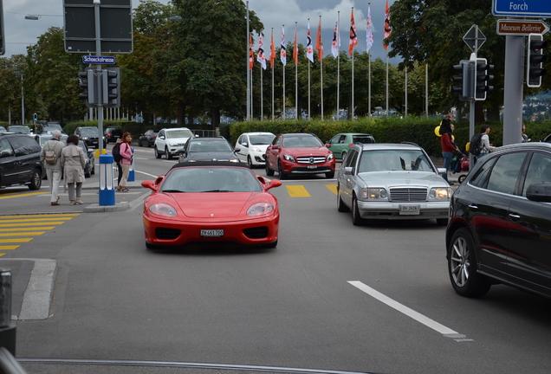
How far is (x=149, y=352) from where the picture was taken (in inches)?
229

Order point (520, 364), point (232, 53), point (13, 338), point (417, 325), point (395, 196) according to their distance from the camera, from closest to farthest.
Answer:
point (13, 338)
point (520, 364)
point (417, 325)
point (395, 196)
point (232, 53)

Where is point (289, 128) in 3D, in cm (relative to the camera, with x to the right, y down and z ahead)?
(92, -378, 4959)

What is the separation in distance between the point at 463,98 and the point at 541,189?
12906 millimetres

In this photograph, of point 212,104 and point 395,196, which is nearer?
point 395,196

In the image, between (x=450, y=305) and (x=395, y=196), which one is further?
(x=395, y=196)

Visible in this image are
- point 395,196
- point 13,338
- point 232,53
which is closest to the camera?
point 13,338

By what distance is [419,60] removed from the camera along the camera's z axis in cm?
3884

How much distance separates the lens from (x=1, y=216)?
56.0ft

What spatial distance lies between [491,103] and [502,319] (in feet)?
109

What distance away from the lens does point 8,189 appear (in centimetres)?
2675

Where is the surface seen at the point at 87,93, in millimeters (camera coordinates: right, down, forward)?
(-4323, -2137, 17625)

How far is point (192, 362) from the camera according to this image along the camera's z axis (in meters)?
5.52

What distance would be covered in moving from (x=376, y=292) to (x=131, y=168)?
1991 cm

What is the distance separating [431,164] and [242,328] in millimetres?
9394

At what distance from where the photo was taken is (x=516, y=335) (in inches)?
248

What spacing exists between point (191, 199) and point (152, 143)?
195 ft

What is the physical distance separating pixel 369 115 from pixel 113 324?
38.6 m

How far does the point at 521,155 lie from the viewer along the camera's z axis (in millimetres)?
7352

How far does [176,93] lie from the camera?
238 ft

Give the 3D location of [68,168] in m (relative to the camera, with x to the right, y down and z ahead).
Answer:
(-4.90, -0.44, 18.14)

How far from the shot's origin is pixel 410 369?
5.33m

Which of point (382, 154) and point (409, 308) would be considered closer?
point (409, 308)
